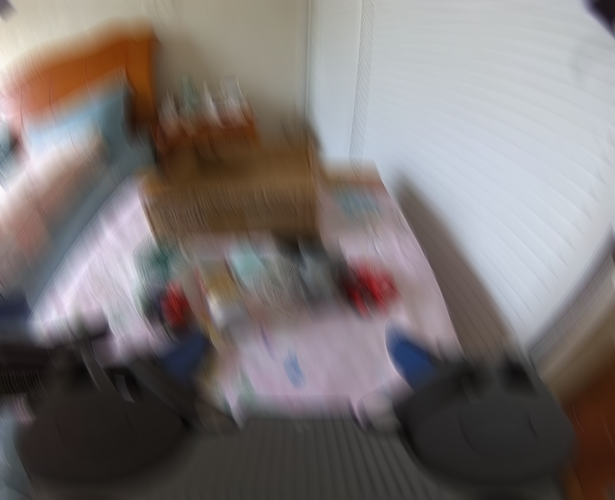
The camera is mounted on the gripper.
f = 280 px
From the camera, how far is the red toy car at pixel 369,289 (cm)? 30.4
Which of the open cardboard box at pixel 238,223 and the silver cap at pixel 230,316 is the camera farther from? open cardboard box
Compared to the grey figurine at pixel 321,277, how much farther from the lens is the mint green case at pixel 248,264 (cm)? 5.0
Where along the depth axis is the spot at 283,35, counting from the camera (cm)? 117.8
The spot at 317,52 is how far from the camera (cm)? 114.8
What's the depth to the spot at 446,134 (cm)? 44.8
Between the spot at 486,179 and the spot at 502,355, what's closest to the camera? spot at 502,355
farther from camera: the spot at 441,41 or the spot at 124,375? spot at 441,41
